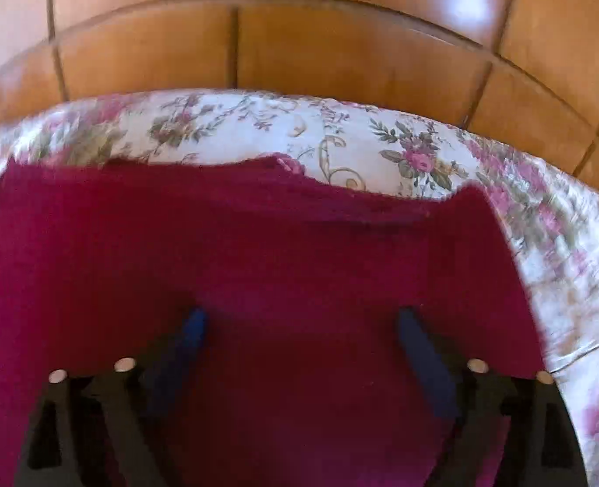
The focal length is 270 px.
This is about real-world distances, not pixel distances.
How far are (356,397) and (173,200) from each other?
0.129 m

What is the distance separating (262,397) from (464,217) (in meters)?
0.142

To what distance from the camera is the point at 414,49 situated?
0.285 meters

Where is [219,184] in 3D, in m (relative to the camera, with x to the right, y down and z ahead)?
(-0.045, -0.033, 0.144)

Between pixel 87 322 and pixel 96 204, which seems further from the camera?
pixel 96 204

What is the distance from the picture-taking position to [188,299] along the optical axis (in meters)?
0.110

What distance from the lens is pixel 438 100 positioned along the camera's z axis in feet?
1.123

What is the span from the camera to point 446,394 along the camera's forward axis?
6.6 centimetres

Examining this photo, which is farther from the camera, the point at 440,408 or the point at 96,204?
the point at 96,204

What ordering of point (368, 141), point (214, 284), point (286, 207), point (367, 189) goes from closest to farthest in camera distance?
1. point (214, 284)
2. point (286, 207)
3. point (367, 189)
4. point (368, 141)

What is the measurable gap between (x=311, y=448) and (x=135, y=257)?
0.116 metres

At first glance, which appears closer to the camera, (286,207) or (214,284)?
(214,284)

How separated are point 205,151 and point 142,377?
0.181m

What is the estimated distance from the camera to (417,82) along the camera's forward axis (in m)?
0.326

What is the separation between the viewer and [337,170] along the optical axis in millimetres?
204

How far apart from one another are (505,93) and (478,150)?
0.178 m

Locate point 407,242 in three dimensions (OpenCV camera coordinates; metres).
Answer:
(0.057, 0.000, 0.134)

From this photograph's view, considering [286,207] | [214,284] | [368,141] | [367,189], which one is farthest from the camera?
[368,141]

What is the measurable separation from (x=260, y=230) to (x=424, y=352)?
0.090m

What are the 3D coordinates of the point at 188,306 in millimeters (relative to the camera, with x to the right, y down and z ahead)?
(-48, 27, 108)

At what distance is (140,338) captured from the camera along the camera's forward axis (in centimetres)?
9.7

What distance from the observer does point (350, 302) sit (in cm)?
11.5

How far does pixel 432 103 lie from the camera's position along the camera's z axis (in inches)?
13.74
